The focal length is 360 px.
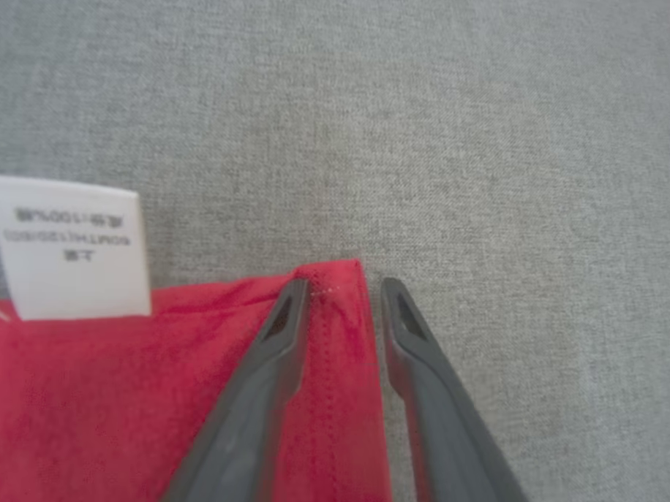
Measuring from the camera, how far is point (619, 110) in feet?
0.48

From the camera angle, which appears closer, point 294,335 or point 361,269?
point 294,335

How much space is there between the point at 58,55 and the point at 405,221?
11.3cm

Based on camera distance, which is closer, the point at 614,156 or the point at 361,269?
the point at 361,269

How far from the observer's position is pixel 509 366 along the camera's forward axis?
0.10 m

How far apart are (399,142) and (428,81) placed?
0.03 m

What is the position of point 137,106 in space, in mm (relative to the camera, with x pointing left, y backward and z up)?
(56, -109, 41)

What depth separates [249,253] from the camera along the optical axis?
0.332 feet

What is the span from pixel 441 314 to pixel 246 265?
59 millimetres

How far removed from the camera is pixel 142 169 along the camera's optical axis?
10.3 centimetres

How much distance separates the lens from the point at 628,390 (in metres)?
0.11

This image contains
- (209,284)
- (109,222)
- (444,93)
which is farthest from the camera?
(444,93)

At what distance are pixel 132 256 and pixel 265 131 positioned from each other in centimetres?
5.5

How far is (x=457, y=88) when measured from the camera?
132 millimetres

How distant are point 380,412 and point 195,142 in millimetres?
95

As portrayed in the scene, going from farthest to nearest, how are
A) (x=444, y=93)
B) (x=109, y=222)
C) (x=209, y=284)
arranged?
(x=444, y=93), (x=209, y=284), (x=109, y=222)

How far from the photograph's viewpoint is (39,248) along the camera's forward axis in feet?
0.24

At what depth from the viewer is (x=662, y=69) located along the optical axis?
163mm

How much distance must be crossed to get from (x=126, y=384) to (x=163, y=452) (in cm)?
2.0

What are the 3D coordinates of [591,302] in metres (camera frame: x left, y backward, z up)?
(-0.089, -0.117, -0.018)

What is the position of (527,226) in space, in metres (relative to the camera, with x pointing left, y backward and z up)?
(-0.066, -0.120, 0.009)

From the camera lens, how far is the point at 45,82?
107 mm
